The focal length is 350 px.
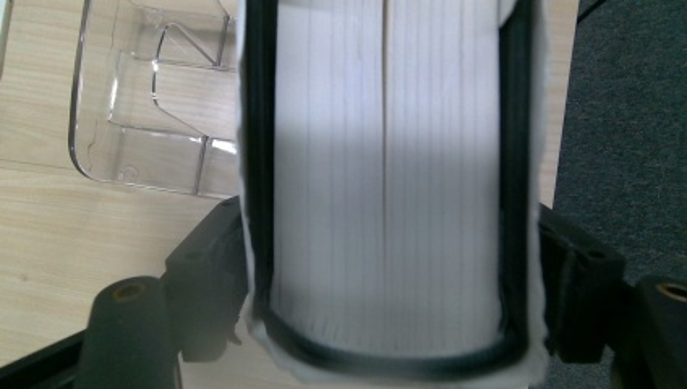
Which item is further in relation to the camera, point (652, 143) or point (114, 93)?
point (652, 143)

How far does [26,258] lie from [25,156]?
0.083 metres

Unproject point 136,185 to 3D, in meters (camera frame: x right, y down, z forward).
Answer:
(-0.163, -0.007, 0.277)

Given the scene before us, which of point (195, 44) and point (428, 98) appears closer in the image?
point (428, 98)

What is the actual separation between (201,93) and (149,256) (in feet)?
0.441

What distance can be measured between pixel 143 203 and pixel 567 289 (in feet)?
0.948

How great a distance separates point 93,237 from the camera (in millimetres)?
278

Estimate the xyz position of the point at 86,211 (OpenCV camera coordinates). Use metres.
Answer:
(-0.205, 0.014, 0.279)

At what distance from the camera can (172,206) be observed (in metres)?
0.274

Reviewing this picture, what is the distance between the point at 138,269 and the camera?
10.80 inches

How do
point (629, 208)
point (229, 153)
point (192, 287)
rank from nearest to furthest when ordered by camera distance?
1. point (192, 287)
2. point (229, 153)
3. point (629, 208)

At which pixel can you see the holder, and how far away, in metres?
(148, 106), 0.279 metres

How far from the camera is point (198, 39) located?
0.911 ft

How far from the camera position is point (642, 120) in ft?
3.002

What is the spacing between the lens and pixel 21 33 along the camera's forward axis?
28.7 centimetres

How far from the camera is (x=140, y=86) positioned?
0.280 m

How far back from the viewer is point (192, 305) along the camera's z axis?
0.229 feet

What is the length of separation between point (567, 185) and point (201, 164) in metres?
0.956
